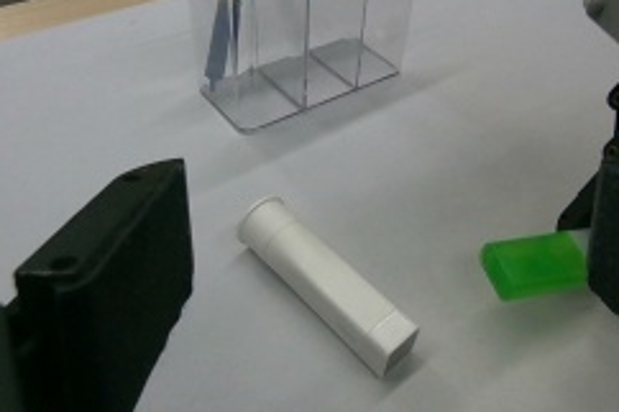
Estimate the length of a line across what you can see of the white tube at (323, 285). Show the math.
Real size ≈ 2.3 cm
Endpoints: (306, 303), (346, 263)
Size in the image = sqrt((346 - 306)^2 + (303 - 263)^2) = 57 px
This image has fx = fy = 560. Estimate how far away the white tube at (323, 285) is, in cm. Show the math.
Depth = focal length * real size / size in the image = 560 * 2.3 / 57 = 22.6 cm
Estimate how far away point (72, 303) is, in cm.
6.4
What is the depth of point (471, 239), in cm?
27.4
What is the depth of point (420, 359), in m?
0.22
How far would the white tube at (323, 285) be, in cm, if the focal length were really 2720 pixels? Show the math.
Depth = focal length * real size / size in the image = 2720 * 2.3 / 57 = 109.8 cm
